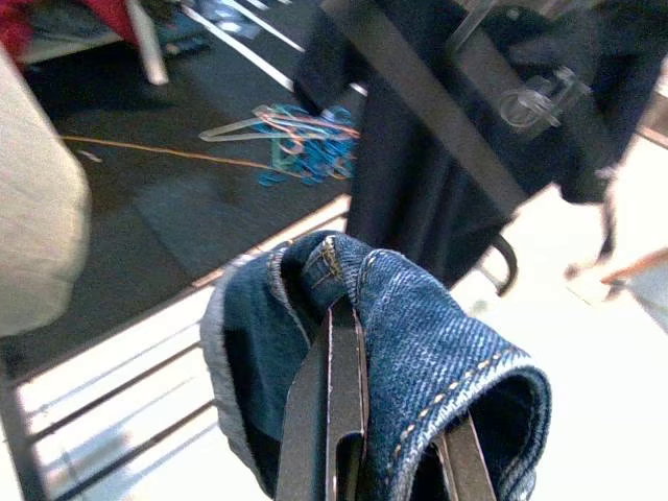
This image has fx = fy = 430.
Q1. the depth at point (535, 314)? I need it in m. Round it. Digits only.
A1. 1.02

Q2. how far away is point (389, 445) from the camera in this shot
I need it in m. Round it. Digits only.
A2. 0.06

Q3. Please tell me the depth of point (268, 134) as seen from the camera. I need it in m. Round it. Digits only.
A3. 1.30

